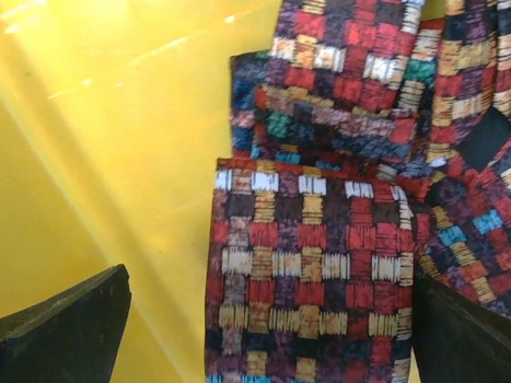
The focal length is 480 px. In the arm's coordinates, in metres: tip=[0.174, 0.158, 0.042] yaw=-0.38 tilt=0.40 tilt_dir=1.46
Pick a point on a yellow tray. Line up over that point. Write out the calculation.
Yellow tray: pixel (20, 77)
Where the gripper would land: (264, 279)
Gap right in the picture ≈ -0.088 m
Gap up in the picture ≈ 0.054 m
Picture right, in the arm's axes = (cos(yaw), sin(yaw)) = (cos(-0.38), sin(-0.38)) = (0.929, -0.371)
Picture up, in the arm's axes = (-sin(yaw), cos(yaw)) = (0.371, 0.929)
Move = gap right × picture right + gap up × picture up = -0.088 × (0.929, -0.371) + 0.054 × (0.371, 0.929) = (-0.062, 0.083) m
New position = tip + move = (0.174, 0.158) + (-0.062, 0.083) = (0.112, 0.241) m
Length of the move = √((-0.062)² + 0.083²) = 0.104 m
Lined up to begin with (within 0.02 m)? 0.104 ≥ 0.02, so no
